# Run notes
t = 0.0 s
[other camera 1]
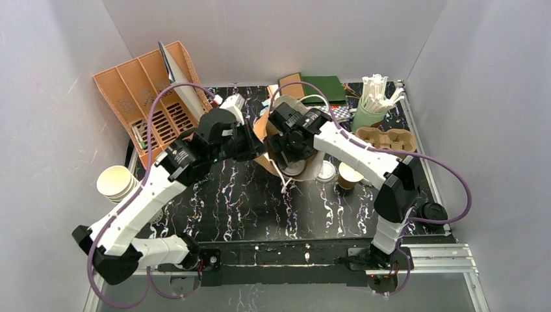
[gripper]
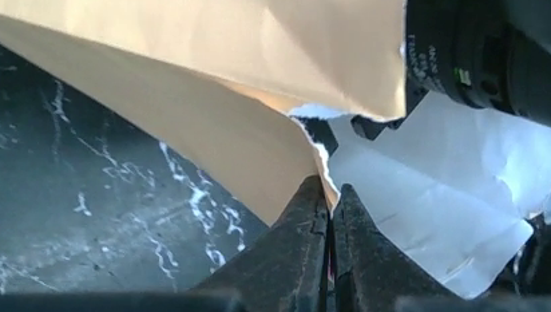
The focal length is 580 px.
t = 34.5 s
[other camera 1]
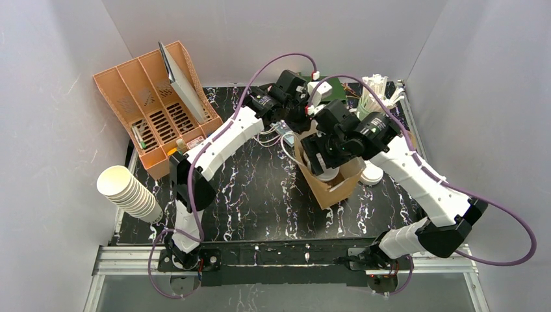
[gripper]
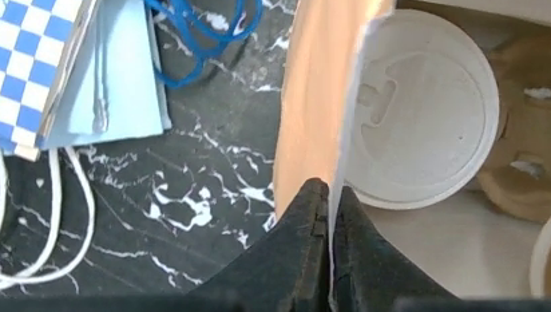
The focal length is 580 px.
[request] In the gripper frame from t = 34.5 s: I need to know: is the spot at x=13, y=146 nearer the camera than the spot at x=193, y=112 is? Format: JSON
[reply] {"value": true}
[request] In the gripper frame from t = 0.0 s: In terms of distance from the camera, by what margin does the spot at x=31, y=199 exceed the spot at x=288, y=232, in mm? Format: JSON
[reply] {"value_mm": 290}
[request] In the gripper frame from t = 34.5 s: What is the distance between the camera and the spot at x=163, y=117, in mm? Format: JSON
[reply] {"value_mm": 367}
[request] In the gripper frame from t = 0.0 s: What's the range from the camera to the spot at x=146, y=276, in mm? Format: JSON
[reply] {"value_mm": 435}
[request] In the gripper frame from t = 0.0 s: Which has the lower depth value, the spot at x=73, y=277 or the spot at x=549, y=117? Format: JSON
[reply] {"value": "spot at x=549, y=117"}
